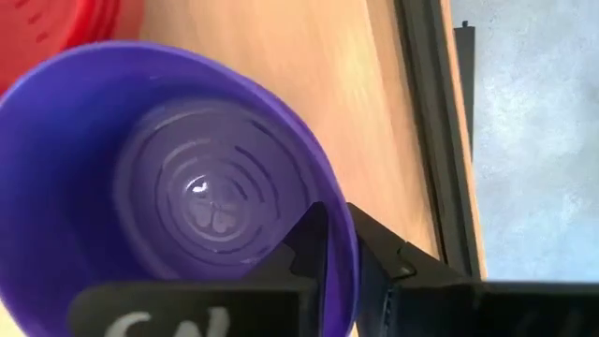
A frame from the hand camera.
The surface at (x=20, y=154) lies at a distance from the surface at (x=103, y=119) of about 3 cm.
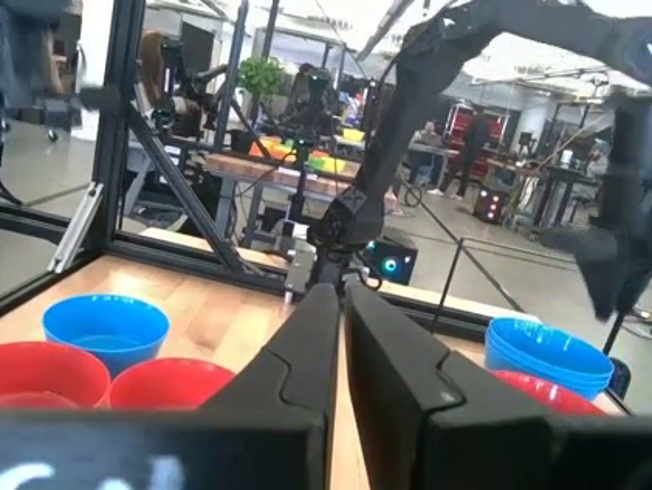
The surface at (x=378, y=348) lies at a distance from the surface at (x=225, y=479) of about 5 cm.
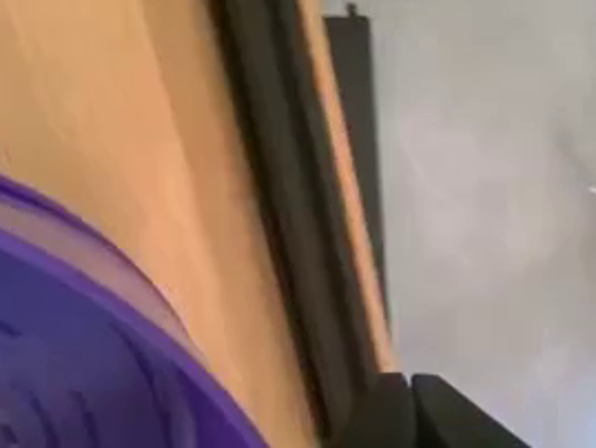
The surface at (x=357, y=442) lies at a distance from the surface at (x=114, y=406) of about 9 cm.
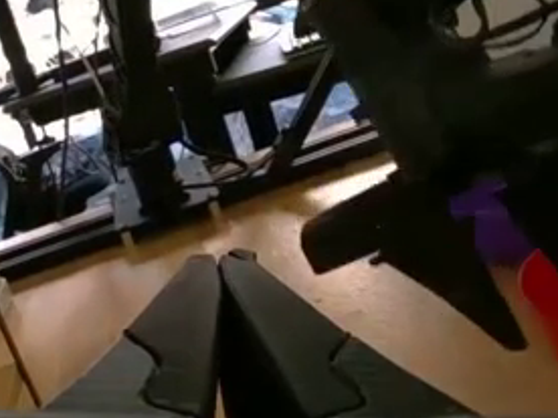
The surface at (x=308, y=295) lies at a distance from the surface at (x=53, y=374) of about 22 cm.
